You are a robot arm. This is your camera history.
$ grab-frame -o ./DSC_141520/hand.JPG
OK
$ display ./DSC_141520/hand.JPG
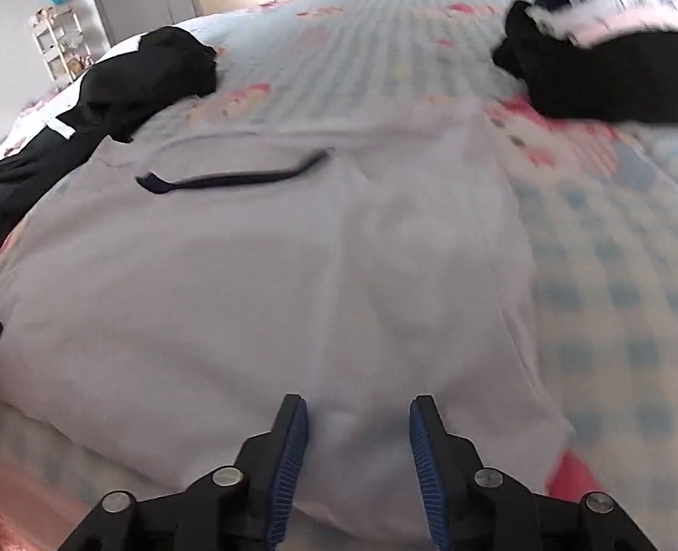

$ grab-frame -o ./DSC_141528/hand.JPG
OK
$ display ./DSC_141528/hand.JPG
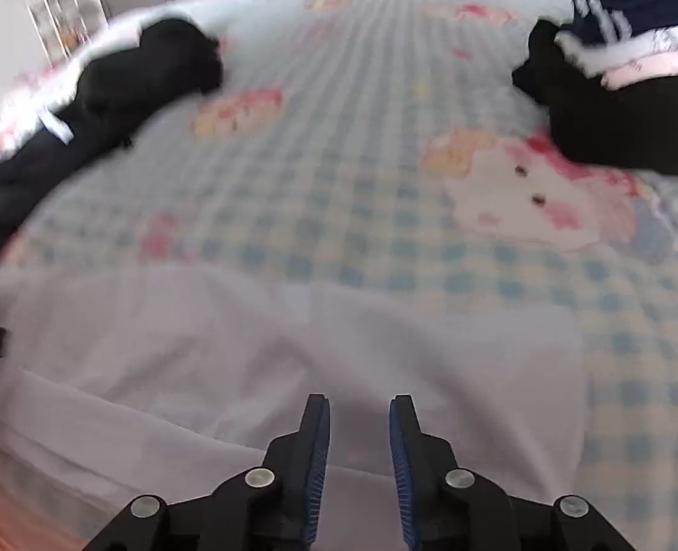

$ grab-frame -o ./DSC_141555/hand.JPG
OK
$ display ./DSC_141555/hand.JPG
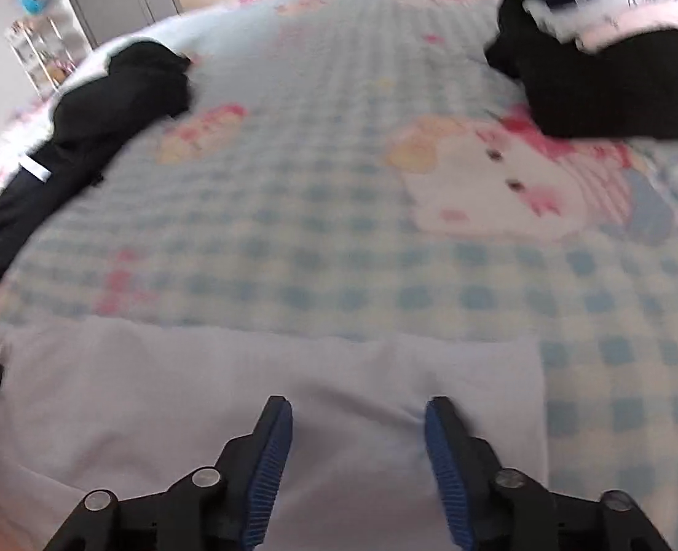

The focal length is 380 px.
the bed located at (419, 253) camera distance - 19.6 centimetres
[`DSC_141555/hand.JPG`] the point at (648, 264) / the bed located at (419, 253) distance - 13.1 centimetres
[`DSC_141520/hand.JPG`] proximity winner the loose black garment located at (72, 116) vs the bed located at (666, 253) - The bed
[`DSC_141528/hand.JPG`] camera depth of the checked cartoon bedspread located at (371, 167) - 27.7 centimetres
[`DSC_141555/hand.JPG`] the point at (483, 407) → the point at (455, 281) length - 7.7 centimetres
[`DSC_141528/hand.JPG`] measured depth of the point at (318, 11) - 67.6 centimetres
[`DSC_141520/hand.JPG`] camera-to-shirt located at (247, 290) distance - 15.4 centimetres
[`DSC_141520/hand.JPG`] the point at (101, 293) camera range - 17.1 centimetres
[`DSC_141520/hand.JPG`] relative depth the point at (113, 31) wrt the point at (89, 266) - 186.3 centimetres
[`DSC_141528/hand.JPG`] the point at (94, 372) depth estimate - 16.3 centimetres
